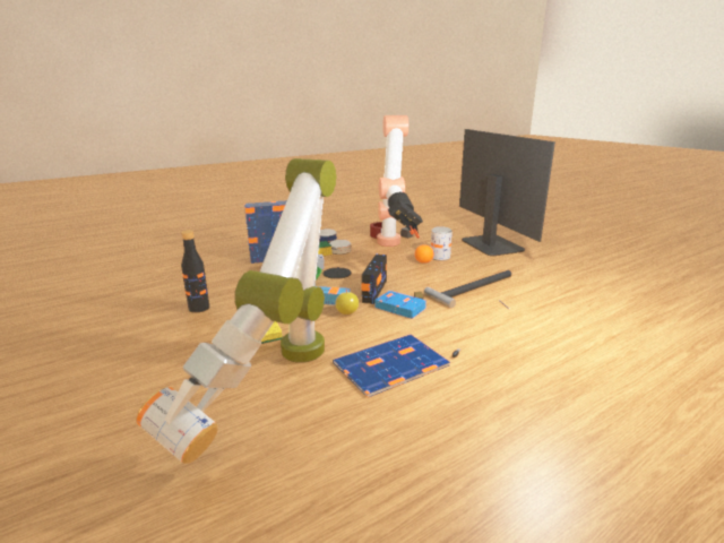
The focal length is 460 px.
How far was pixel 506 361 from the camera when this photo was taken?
1.061 m

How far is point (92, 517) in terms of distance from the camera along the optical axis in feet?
2.242

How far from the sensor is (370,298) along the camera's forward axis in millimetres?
1340

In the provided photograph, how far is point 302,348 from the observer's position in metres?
1.053

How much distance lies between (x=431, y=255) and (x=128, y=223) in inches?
58.21

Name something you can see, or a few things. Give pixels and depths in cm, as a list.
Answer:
- can (441,242): 164.7 cm
- book (390,364): 103.6 cm
- bottle (194,276): 126.4 cm

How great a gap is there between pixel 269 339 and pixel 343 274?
467 mm

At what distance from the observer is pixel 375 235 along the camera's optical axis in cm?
192.3

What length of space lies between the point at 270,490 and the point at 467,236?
1.405 meters

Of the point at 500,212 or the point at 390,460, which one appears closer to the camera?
the point at 390,460

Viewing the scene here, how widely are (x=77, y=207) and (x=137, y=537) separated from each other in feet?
7.615

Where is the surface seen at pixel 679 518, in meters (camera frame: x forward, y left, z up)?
(0.673, -0.466, -0.363)

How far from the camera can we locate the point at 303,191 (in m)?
0.939

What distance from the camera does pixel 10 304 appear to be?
1.364m

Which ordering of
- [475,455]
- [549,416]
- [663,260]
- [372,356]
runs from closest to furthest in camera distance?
[475,455] < [549,416] < [372,356] < [663,260]

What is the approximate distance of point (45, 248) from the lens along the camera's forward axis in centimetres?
185.0

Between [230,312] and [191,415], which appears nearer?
[191,415]

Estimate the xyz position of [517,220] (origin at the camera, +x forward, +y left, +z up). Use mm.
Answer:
(1653, -561, 186)
